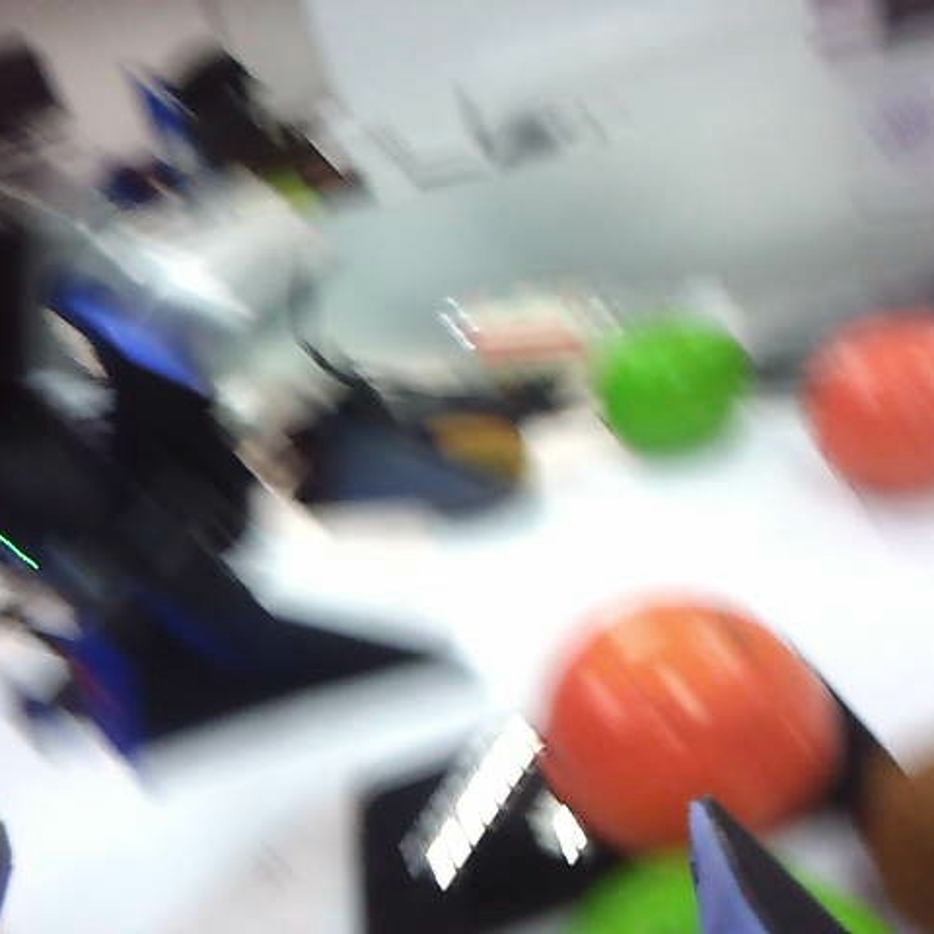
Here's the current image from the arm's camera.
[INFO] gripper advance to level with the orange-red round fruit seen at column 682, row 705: 3.8in
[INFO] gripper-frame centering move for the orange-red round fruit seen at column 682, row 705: right by 2.8in and down by 3.4in
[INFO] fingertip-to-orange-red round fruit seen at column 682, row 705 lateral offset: right by 2.8in
